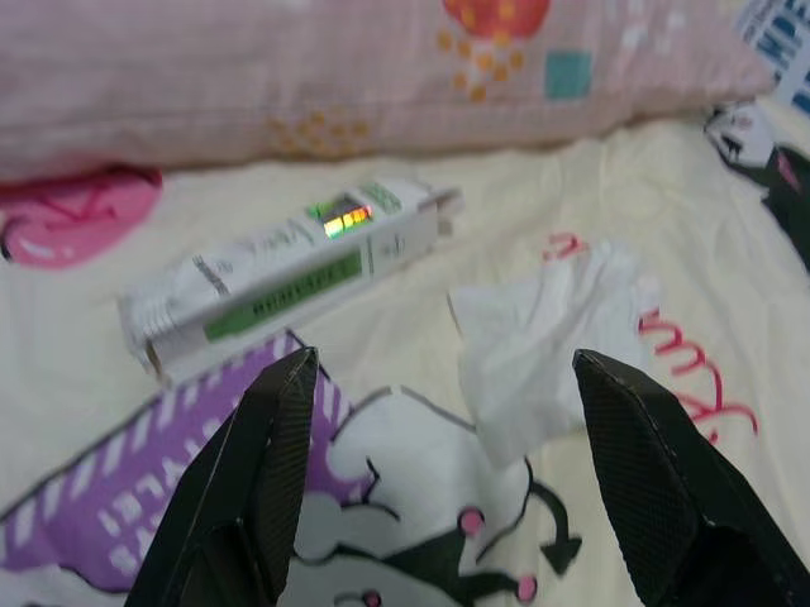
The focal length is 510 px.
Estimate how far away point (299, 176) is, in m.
0.267
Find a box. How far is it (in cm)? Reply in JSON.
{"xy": [292, 271], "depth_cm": 21.4}
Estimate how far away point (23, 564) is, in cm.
17.9
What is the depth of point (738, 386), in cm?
26.0
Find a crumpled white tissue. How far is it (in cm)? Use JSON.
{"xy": [546, 343], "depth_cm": 23.2}
